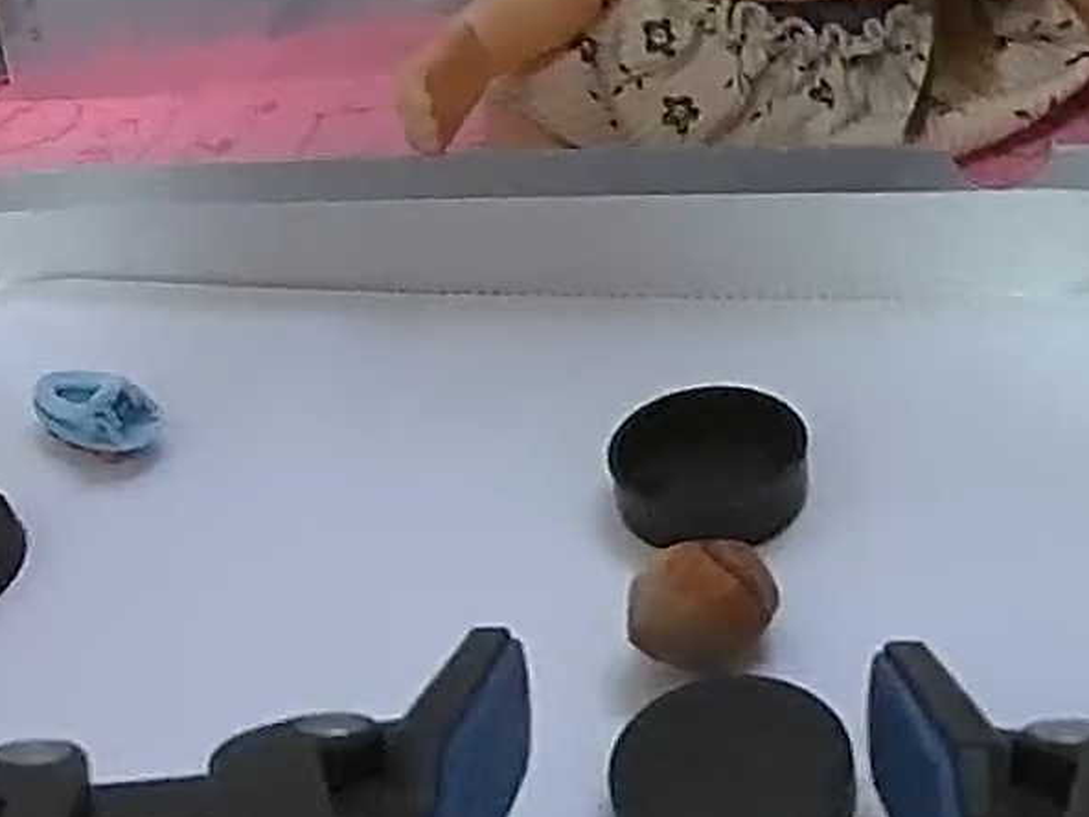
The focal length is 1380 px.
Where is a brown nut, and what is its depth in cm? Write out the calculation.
Pixel: (703, 604)
Edges: (628, 605), (777, 605)
Span in pixels = 777 - 628 = 149 px
True span: about 2.2 cm
Depth = focal length * true span / span in pixels = 1380 * 2.2 / 149 = 20.4 cm
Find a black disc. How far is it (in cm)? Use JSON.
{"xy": [733, 770], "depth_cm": 17.7}
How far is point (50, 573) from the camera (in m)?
0.23
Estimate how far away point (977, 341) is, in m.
0.26
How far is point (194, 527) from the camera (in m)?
0.24
